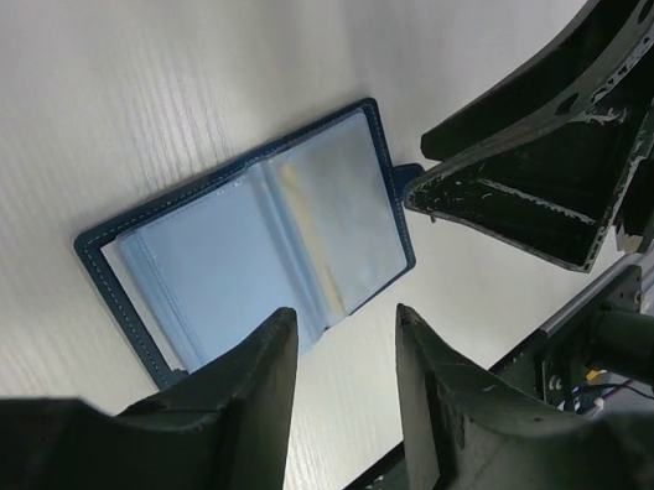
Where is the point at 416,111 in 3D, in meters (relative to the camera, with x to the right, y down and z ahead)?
(0.051, -0.076, 0.276)

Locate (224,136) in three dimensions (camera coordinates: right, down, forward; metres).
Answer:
(-0.044, -0.046, 0.209)

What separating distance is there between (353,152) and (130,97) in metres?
0.107

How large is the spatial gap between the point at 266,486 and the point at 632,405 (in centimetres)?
59.5

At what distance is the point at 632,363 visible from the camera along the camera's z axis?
414 mm

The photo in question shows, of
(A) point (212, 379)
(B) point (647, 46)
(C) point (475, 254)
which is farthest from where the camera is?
(C) point (475, 254)

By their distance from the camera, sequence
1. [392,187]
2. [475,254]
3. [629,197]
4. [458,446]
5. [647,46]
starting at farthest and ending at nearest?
[475,254]
[392,187]
[629,197]
[647,46]
[458,446]

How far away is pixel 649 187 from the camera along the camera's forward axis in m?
0.168

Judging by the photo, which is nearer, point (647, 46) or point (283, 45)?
point (647, 46)

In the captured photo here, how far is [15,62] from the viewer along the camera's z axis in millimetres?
161

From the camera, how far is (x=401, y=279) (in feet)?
0.963

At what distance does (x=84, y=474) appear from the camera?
37mm

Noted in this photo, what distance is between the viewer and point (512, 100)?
0.702 ft

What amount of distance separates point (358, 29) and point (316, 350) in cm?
16.7

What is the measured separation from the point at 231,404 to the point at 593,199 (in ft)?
0.516

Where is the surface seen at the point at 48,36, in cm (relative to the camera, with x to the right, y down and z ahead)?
(-9.3, -7.0, 16.5)

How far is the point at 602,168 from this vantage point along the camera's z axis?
16.9cm

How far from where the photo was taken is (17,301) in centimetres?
17.3

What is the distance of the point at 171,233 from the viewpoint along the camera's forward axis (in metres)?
0.195

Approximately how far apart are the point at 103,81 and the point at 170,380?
0.123 meters

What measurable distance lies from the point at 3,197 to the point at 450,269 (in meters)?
0.249

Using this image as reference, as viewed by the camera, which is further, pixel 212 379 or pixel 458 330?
pixel 458 330

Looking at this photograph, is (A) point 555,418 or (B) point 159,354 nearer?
(A) point 555,418
